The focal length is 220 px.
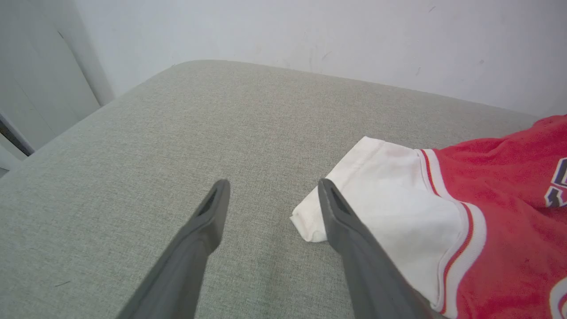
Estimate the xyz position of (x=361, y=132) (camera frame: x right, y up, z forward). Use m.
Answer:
(0.092, 0.044, 0.256)

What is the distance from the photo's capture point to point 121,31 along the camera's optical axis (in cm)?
65.1

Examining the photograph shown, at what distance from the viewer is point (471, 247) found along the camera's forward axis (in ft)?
0.45

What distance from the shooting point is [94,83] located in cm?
82.4

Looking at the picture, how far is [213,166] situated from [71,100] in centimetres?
90.2

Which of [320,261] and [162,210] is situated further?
[162,210]

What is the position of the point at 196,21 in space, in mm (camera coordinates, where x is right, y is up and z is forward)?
(-237, 406, 580)

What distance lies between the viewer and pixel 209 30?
1.927 ft

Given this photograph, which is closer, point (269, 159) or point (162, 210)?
point (162, 210)

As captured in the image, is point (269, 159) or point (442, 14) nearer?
point (269, 159)

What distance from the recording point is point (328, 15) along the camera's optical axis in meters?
0.50

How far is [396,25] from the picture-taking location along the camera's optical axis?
1.571 ft

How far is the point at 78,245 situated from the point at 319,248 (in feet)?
0.62

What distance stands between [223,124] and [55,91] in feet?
2.67

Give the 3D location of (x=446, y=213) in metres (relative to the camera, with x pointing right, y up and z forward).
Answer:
(0.113, -0.030, 0.147)

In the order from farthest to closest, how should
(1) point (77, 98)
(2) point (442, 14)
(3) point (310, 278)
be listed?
(1) point (77, 98) > (2) point (442, 14) > (3) point (310, 278)

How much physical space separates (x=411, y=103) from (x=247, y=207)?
303 mm

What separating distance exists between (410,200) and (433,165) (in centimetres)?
6.0

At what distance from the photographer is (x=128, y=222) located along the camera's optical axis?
176 millimetres

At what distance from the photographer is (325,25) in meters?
0.51

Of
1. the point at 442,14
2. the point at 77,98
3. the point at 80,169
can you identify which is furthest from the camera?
the point at 77,98

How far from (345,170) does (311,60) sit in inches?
18.82

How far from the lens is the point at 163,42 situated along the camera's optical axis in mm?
644
